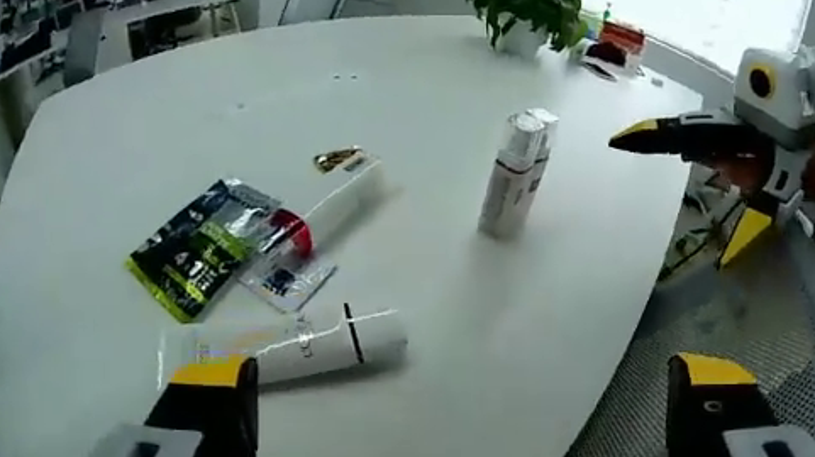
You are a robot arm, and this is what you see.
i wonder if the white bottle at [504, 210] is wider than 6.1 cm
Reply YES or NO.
NO
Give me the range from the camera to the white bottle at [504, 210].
The camera is 32.9 cm from the white bottle at [504, 210].
